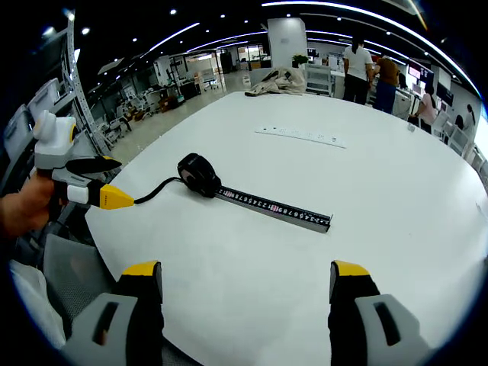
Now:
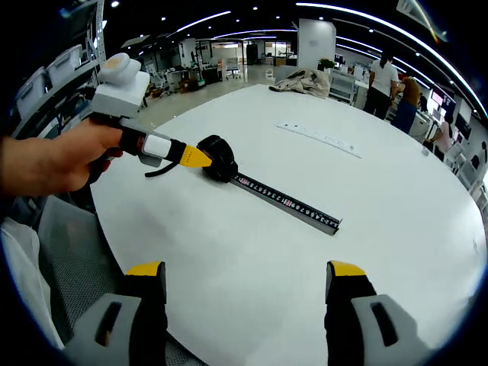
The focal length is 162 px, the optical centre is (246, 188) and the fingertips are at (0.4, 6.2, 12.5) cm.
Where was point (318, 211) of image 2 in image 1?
[306, 211]
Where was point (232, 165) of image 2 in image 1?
[214, 179]
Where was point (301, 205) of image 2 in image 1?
[288, 208]
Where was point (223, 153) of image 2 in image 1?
[202, 170]
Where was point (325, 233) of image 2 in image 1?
[317, 232]
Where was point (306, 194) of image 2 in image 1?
[290, 196]
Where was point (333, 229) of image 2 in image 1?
[324, 227]
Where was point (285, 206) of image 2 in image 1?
[272, 212]
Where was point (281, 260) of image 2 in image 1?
[276, 265]
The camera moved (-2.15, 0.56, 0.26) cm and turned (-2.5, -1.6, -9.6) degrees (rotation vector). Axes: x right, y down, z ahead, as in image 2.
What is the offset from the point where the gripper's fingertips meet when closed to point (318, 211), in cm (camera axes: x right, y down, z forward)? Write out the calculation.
Same point in image 1: (306, 211)
Lens distortion: too large to triangulate
Estimated depth ≈ 26.4 cm
Right of the camera ≈ 12.6 cm
Down from the camera ≈ 4.0 cm
From the fingertips = (right, down, depth) - fingertips = (12.6, 4.0, 26.4) - (0.4, 6.2, 12.5) = (12.2, -2.2, 13.9) cm
Between the fingers? no
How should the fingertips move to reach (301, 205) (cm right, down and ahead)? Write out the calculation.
Same point in image 1: (288, 208)
Lens distortion: too large to triangulate
Estimated depth ≈ 27.6 cm
Right of the camera ≈ 9.7 cm
Down from the camera ≈ 3.0 cm
From the fingertips = (right, down, depth) - fingertips = (9.7, 3.0, 27.6) - (0.4, 6.2, 12.5) = (9.3, -3.2, 15.1) cm
Between the fingers? no
